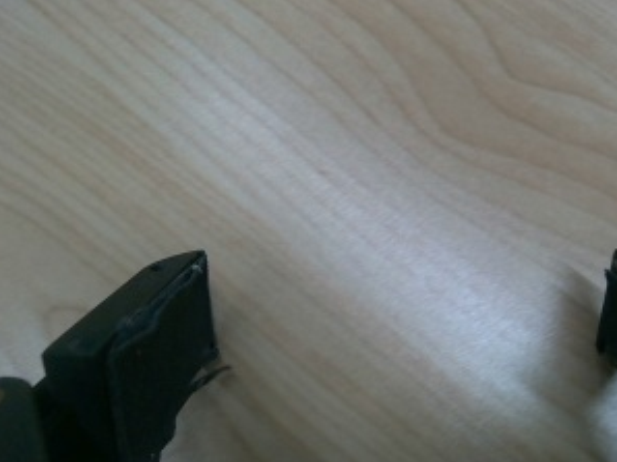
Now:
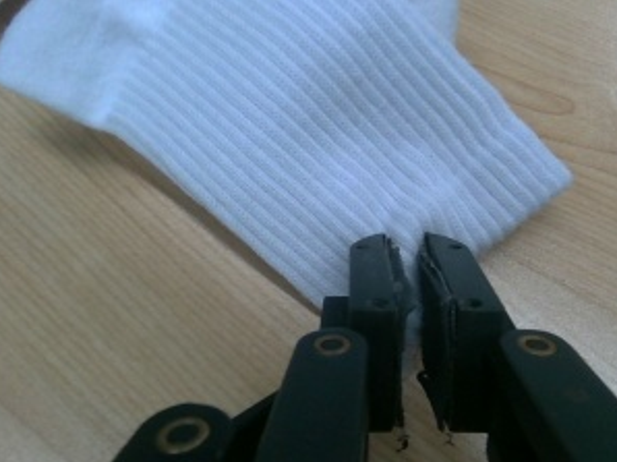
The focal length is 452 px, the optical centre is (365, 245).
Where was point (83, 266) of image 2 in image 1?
out of view
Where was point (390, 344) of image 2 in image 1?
on the gripper
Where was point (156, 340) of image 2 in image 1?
out of view
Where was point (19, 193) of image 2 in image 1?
out of view
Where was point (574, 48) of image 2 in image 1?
out of view
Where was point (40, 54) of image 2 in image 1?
out of view
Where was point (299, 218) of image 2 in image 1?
out of view
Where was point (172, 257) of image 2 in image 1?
out of view
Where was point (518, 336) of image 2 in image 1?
on the gripper
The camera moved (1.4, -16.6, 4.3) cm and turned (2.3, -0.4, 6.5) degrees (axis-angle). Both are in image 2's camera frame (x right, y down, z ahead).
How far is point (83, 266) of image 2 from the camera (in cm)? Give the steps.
Same point in image 1: out of view, so can't triangulate
Depth ≈ 12.4 cm
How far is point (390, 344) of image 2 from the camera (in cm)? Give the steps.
Same point in image 1: it moves with the camera, so can't triangulate
Depth ≈ 7.5 cm
